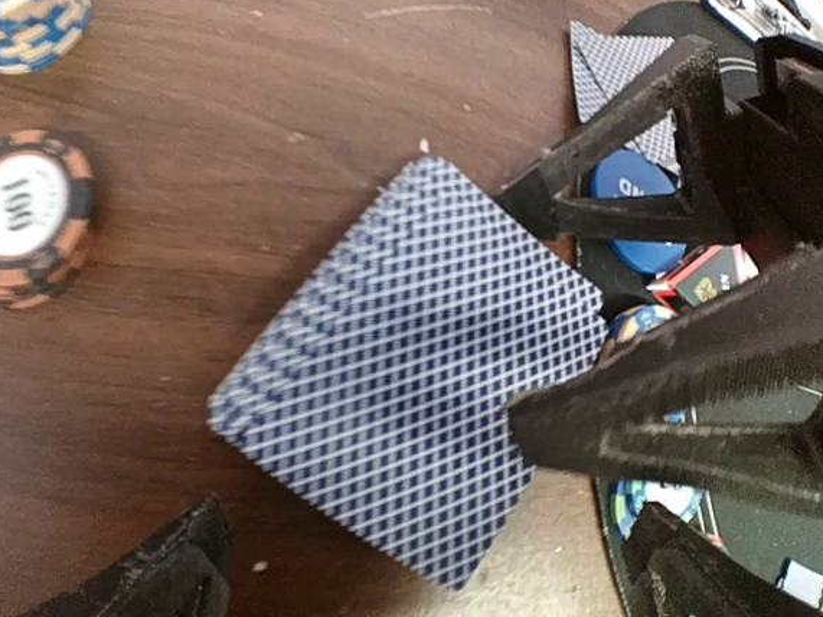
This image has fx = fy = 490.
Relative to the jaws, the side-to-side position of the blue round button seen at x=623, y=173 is 7.2 centimeters to the right.
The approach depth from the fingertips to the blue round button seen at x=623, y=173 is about 10.6 centimeters.
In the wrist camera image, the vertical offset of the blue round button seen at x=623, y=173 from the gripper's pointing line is 5.6 centimeters up.
